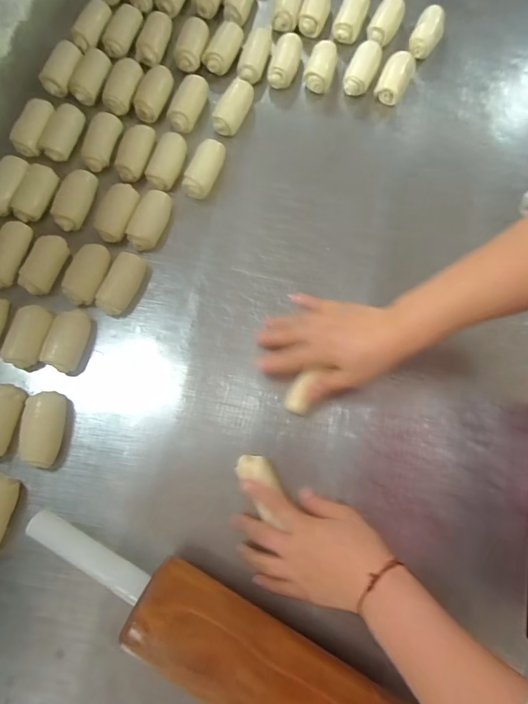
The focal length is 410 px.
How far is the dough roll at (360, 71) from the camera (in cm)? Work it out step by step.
Endpoints: (376, 41), (349, 96)
True size ≈ 8.3 cm
Size in pixels = √((376 - 349)² + (96 - 41)²) = 61 px
Distance = focal length · true size / size in pixels = 410 · 8.3 / 61 = 55.8 cm
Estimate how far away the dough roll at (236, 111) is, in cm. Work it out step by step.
Endpoints: (247, 81), (218, 134)
True size ≈ 7.8 cm
Size in pixels = √((247 - 218)² + (134 - 81)²) = 60 px
Distance = focal length · true size / size in pixels = 410 · 7.8 / 60 = 53.3 cm
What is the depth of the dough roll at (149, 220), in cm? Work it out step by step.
Endpoints: (164, 192), (136, 250)
True size ≈ 7.9 cm
Size in pixels = √((164 - 136)² + (250 - 192)²) = 64 px
Distance = focal length · true size / size in pixels = 410 · 7.9 / 64 = 50.6 cm
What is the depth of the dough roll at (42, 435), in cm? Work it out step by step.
Endpoints: (50, 392), (36, 467)
True size ≈ 8.1 cm
Size in pixels = √((50 - 36)² + (467 - 392)²) = 76 px
Distance = focal length · true size / size in pixels = 410 · 8.1 / 76 = 43.7 cm
